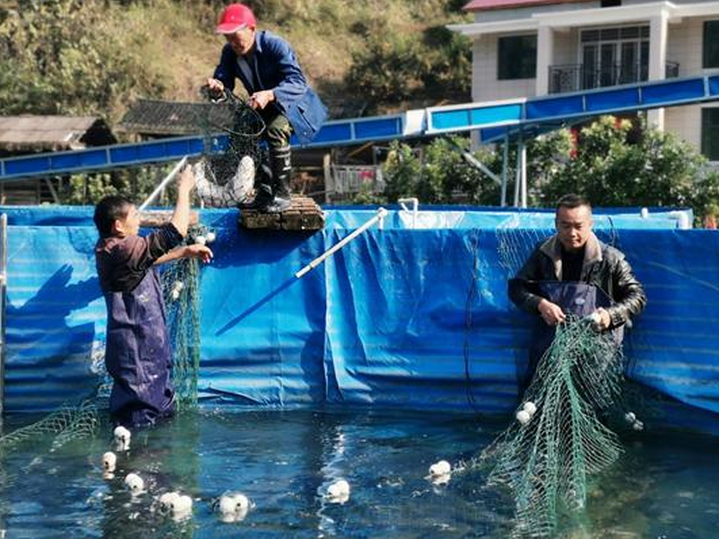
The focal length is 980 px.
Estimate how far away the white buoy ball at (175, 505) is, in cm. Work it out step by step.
Edges: (158, 502), (193, 502)
Physical span ~ 21.9 cm
Span in the image = 193 - 158 = 35 px
Depth = focal length * physical span / span in the image = 980 * 21.9 / 35 = 613.2 cm
